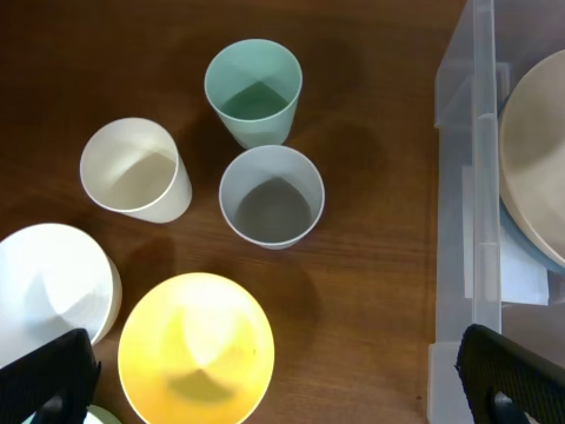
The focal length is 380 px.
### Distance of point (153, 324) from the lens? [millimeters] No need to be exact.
317 mm

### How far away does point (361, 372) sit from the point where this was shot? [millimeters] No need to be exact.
326 mm

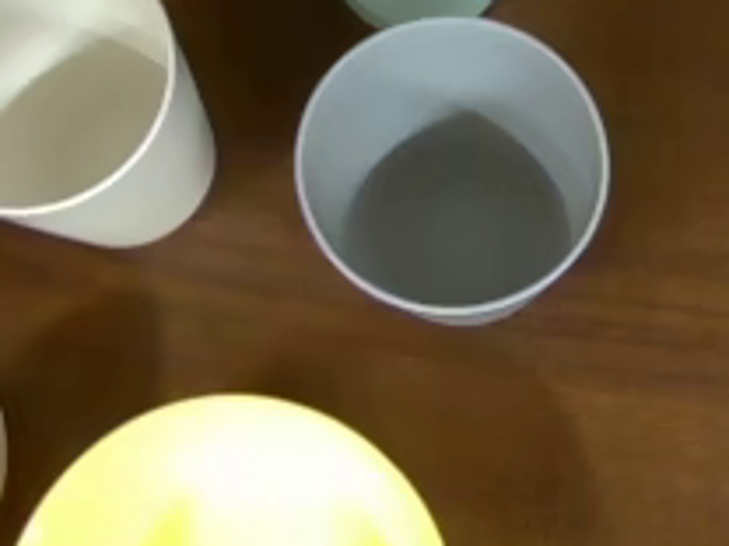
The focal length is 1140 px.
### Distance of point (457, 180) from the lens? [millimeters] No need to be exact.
357 mm

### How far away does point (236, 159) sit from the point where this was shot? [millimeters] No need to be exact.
379 mm

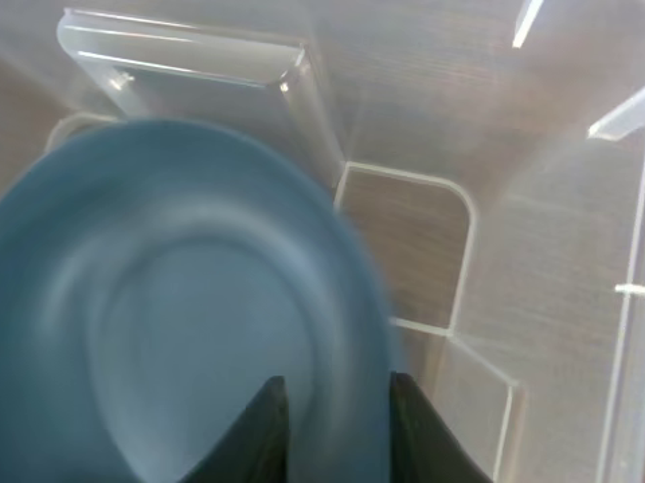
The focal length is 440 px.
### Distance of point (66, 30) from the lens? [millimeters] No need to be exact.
158 mm

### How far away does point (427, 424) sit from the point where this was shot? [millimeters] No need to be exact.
70 mm

